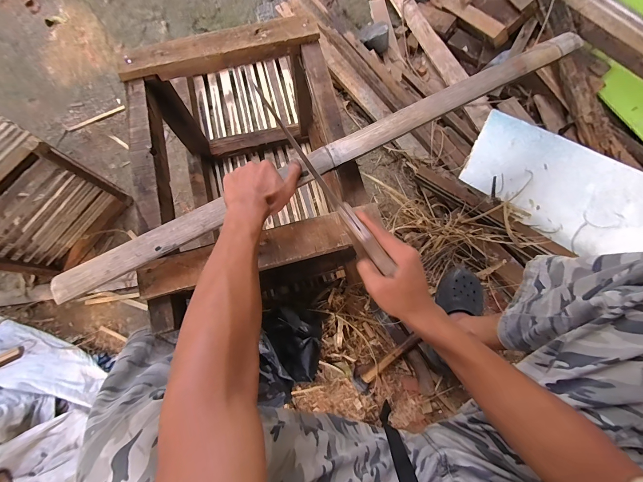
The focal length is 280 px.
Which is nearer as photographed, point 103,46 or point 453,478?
point 453,478

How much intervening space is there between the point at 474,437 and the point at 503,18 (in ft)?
3.635

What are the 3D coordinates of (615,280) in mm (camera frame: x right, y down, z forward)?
(390, 52, 374)

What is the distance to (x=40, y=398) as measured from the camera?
70.7 cm

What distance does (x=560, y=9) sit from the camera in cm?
79.2

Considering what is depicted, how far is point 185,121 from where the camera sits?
711 mm

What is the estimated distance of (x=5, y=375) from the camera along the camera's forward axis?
0.717 meters

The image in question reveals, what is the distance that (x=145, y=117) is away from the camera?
54.5 centimetres

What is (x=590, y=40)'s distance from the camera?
0.827 m

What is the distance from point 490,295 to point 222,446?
833 mm

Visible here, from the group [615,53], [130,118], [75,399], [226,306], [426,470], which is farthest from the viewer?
[615,53]

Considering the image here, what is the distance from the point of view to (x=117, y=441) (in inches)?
10.81

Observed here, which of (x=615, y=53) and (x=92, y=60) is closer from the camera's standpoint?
(x=615, y=53)

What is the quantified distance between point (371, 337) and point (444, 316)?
19.08 inches

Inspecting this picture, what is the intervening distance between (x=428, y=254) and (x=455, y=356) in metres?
0.516

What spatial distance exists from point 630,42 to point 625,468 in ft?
3.479

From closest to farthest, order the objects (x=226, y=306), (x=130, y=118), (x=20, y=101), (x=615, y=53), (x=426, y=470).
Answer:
(x=226, y=306), (x=426, y=470), (x=130, y=118), (x=615, y=53), (x=20, y=101)

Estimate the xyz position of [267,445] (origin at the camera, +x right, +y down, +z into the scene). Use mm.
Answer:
(-65, 248, 342)

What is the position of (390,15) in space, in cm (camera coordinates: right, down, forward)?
(24.9, -81.8, 102.2)

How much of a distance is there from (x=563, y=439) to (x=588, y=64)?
3.430 ft

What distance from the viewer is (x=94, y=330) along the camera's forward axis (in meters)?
0.794

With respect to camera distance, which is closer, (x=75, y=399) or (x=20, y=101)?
(x=75, y=399)

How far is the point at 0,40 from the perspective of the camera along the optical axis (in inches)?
40.81
